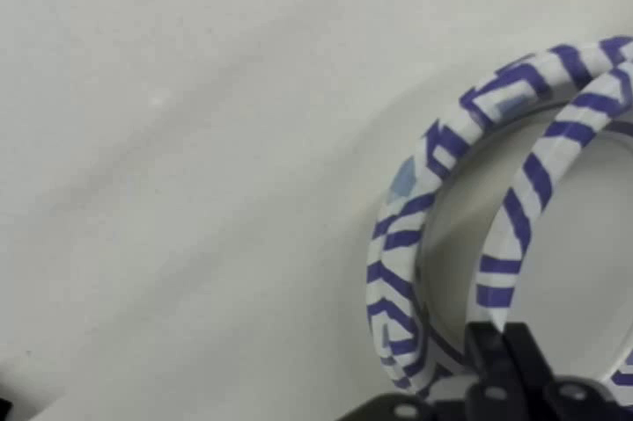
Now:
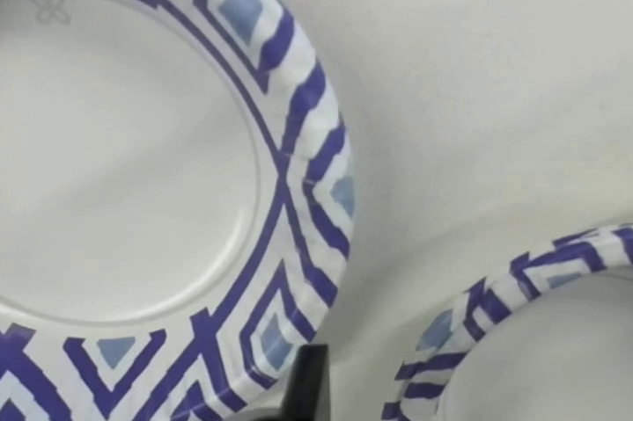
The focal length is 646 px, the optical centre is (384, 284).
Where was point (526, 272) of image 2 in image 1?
[475, 100]
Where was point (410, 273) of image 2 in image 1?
[369, 149]
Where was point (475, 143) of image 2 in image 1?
[405, 5]
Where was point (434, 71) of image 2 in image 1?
out of view
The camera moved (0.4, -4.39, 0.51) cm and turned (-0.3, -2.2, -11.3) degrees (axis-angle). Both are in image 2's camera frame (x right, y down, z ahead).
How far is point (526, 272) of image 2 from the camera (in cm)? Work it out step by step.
Same point in image 1: (475, 100)
Lens distortion: small
With the camera's turn undone = (475, 100) rotated by (0.3, 2.2, 11.3) degrees = (535, 119)
Shift in y = 119 - 272 = -153 px
Pixels from centre = 119 - 284 = -165 px
Depth = (focal length * move down - pixels from centre * move ahead) / shift = (646 * (-4.39) - (-165) * 0.51) / (-153) = (-2835.94 - (-84.15)) / (-153) = -2751.79 / (-153) = 18.0 cm
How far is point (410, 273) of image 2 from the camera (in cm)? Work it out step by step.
Same point in image 1: (369, 149)
Lens distortion: small
With the camera's turn undone = (369, 149) rotated by (0.3, 2.2, 11.3) degrees = (421, 148)
Shift in y = 148 - 273 = -125 px
Pixels from centre = 148 - 284 = -136 px
Depth = (focal length * move down - pixels from centre * move ahead) / shift = (646 * (-4.39) - (-136) * 0.51) / (-125) = (-2835.94 - (-69.36)) / (-125) = -2766.58 / (-125) = 22.1 cm
